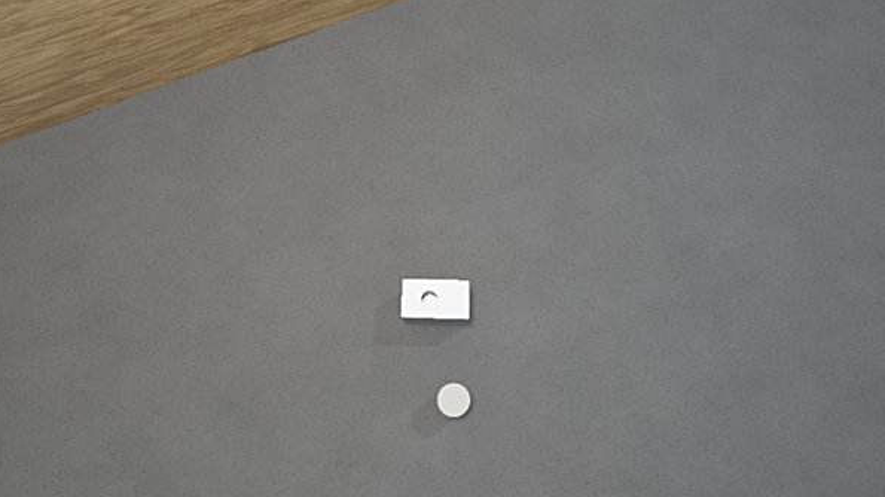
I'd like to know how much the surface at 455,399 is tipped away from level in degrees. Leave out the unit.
0
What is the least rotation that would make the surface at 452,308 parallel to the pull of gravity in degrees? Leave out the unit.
90
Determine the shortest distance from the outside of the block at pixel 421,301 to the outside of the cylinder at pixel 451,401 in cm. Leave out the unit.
6
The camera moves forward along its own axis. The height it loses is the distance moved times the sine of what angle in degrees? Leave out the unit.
74
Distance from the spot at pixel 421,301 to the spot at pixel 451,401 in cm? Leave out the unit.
10
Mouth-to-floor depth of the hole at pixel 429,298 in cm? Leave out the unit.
3
